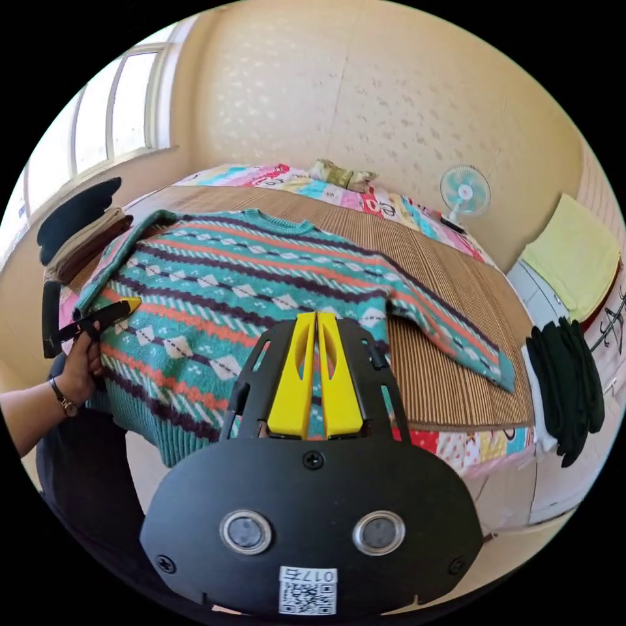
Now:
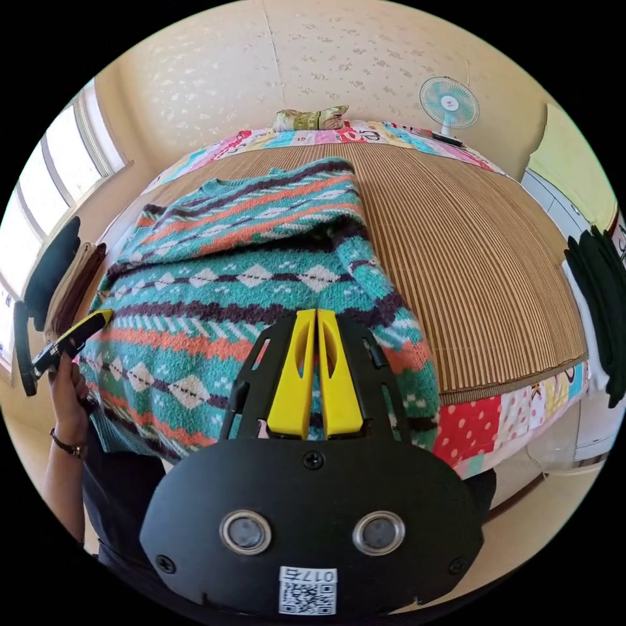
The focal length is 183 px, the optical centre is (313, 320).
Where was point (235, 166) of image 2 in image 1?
[272, 202]
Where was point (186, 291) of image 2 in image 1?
[229, 298]
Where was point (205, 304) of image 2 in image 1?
[245, 312]
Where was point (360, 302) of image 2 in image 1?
hidden
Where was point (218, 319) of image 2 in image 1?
[254, 326]
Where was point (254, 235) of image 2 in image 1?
[290, 277]
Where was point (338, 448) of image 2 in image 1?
on the gripper
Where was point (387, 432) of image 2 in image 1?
on the gripper
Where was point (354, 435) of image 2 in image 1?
on the gripper
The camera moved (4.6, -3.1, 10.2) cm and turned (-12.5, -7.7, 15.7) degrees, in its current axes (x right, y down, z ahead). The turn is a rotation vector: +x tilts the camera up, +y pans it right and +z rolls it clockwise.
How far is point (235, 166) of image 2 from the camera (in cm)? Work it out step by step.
Match in image 1: (272, 202)
Lens distortion: too large to triangulate
Depth: about 50.4 cm
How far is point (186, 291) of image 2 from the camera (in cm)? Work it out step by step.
Match in image 1: (229, 298)
Lens distortion: too large to triangulate
Depth: about 20.7 cm
